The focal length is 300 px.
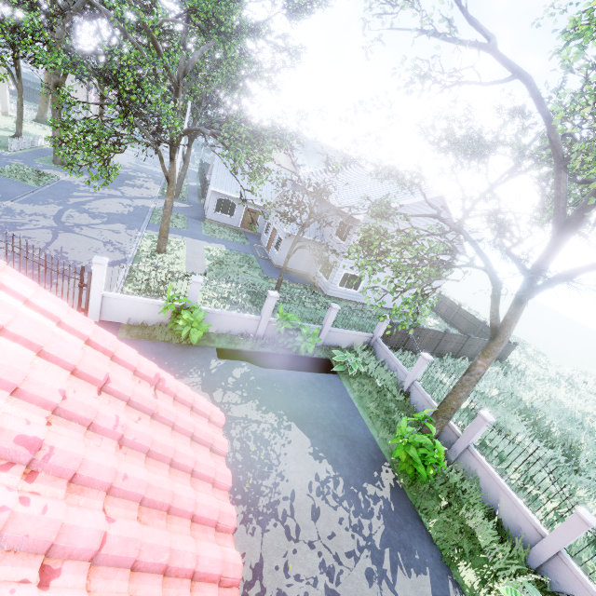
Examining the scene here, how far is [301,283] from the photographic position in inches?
882

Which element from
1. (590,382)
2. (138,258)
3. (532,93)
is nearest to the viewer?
(532,93)

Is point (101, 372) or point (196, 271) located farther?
point (196, 271)

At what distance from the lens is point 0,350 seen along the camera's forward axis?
2.83m

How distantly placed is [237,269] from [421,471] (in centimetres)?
1543

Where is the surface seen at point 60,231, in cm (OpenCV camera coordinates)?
(-1320, -371, 1659)

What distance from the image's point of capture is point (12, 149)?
1009 inches

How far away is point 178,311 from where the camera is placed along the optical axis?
1176 centimetres

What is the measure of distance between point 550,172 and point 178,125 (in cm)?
1357

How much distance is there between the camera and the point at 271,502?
7.84 m

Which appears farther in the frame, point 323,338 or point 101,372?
point 323,338

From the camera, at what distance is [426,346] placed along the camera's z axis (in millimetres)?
18531

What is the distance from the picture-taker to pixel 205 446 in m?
4.61

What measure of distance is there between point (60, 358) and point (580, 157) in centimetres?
868

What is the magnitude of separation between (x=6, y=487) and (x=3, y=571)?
0.51 m

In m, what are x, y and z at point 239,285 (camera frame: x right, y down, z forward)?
(-3.45, -0.74, 17.64)

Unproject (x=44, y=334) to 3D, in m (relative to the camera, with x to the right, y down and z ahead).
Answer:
(-2.76, 0.40, 3.24)

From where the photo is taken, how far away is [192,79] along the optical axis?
50.2ft

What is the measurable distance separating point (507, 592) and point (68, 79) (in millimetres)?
91392

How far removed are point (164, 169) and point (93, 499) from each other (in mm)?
17345

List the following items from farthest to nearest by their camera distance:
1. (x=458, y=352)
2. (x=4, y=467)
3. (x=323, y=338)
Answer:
(x=458, y=352), (x=323, y=338), (x=4, y=467)

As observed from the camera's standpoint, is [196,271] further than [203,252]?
No

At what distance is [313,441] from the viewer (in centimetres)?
1009
